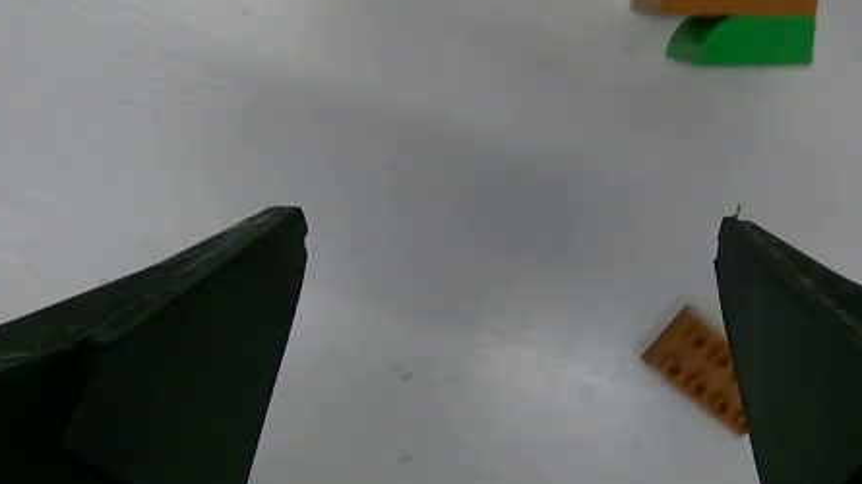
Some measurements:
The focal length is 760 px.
Reading the camera's view from left to right, is the gripper reached after the green brick located at (706,41)?

No.

Which half of the frame is the worse place to drop a tool that must not touch the green brick located at (706,41), left or right?

Right.

